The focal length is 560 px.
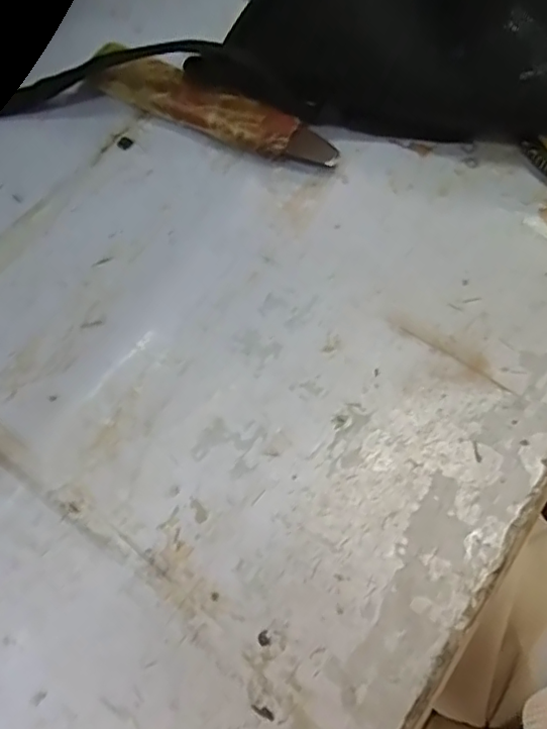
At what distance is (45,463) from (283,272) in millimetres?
168

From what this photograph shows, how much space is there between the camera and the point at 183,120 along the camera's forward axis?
36.8 cm

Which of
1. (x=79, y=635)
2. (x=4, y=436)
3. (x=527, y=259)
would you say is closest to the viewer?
(x=79, y=635)

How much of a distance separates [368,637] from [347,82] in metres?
0.322

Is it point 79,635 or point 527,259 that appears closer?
point 79,635

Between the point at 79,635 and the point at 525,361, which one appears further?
the point at 525,361

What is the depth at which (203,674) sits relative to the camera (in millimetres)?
252

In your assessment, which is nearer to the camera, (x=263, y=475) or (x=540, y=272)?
(x=263, y=475)

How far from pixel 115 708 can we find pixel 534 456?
0.229 meters

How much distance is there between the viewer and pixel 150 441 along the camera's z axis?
29.5 cm

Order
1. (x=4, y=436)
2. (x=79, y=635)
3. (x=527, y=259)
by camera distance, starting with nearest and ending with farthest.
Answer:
1. (x=79, y=635)
2. (x=4, y=436)
3. (x=527, y=259)

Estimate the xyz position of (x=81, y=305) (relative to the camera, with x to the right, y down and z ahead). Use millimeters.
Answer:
(-112, -35, 328)

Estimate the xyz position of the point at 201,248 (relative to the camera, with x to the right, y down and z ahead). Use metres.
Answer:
(-0.044, -0.070, 0.340)

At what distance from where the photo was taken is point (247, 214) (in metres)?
0.349

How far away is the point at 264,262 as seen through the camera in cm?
33.5

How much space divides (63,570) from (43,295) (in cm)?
15.7

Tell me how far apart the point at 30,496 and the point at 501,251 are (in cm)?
29.3

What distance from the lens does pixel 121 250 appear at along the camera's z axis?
1.120 ft

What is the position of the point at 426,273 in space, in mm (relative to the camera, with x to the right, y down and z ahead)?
(90, -53, 329)

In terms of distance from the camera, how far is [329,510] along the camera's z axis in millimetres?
278

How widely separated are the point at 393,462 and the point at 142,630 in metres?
0.144

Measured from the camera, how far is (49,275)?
338 millimetres

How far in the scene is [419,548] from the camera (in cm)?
26.9
